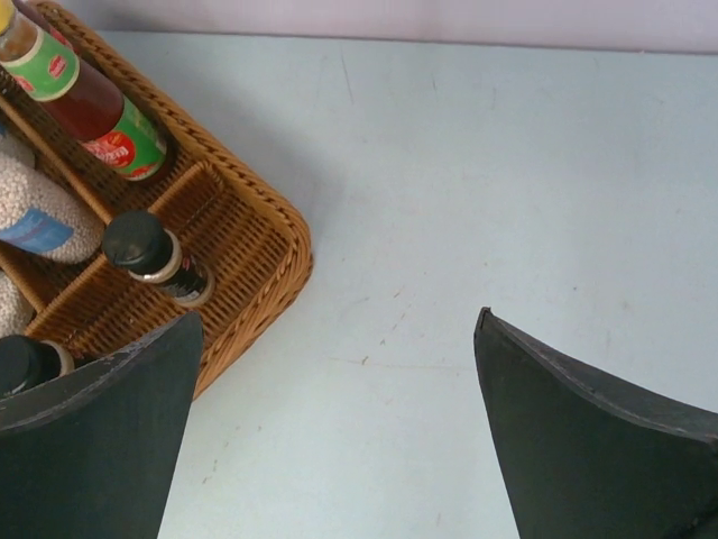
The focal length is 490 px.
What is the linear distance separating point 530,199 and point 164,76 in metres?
0.38

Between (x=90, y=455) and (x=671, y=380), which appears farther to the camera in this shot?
(x=671, y=380)

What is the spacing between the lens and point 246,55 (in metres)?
0.48

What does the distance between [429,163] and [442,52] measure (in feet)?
0.39

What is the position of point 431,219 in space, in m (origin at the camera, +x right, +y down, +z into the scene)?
(0.061, -0.043, 0.416)

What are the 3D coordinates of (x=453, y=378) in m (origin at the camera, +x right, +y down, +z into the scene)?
(0.073, 0.085, 0.378)

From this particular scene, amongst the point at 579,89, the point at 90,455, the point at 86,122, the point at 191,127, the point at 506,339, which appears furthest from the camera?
the point at 579,89

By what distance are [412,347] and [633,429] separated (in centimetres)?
31.8

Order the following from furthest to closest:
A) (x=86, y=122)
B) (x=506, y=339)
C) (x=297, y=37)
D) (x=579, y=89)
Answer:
(x=297, y=37), (x=579, y=89), (x=86, y=122), (x=506, y=339)

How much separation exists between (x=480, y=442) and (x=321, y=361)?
136mm

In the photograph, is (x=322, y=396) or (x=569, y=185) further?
(x=569, y=185)

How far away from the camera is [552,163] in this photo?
420 millimetres

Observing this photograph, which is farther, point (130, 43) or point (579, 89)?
point (130, 43)

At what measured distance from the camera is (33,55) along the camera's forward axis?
29.7 cm

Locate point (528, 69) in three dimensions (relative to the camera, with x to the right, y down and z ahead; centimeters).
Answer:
(15.6, -18.4, 44.8)

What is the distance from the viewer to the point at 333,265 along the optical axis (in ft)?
1.35

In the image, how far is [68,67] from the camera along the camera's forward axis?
31.9 cm

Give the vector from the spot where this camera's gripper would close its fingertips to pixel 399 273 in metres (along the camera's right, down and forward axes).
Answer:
(0.041, -0.014, 0.256)

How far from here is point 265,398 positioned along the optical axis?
1.269 ft

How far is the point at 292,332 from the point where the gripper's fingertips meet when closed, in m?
0.26

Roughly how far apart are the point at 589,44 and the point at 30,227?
0.50 metres

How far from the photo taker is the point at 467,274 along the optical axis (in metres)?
0.40

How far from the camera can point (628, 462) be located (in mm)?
73

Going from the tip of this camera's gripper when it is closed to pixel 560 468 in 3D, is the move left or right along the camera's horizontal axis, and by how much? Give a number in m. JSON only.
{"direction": "right", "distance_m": 0.046}

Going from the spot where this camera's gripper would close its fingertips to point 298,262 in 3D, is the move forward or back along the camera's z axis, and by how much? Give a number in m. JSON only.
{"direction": "forward", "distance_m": 0.202}

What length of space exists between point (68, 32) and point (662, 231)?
1.803 ft

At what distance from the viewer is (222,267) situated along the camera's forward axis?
41.5 centimetres
